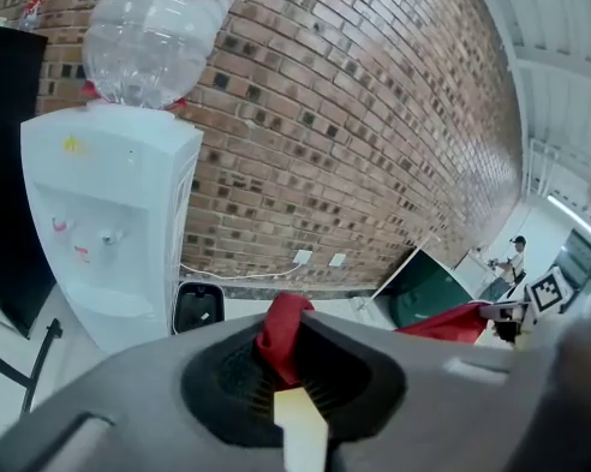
> Can you tell how far the spot at pixel 179,306 is from the camera?
The depth is 0.681 m.
> How far away does the spot at pixel 287,220 sit from the point where this was shot?
It's 0.823 m away.
> The spot at pixel 161,123 or the spot at pixel 380,305: which one is farther away from the camera?
Farther: the spot at pixel 380,305
> Compute the norm of the vector from the spot at pixel 192,187 to the spot at pixel 161,123.
My estimate is 0.361 m.
> What's the z-distance of the spot at pixel 192,187 from the camera?
Its depth is about 0.597 m.
> Which is farther away in this picture, the spot at pixel 314,96 or the spot at pixel 447,233?
The spot at pixel 447,233 is the farther one.
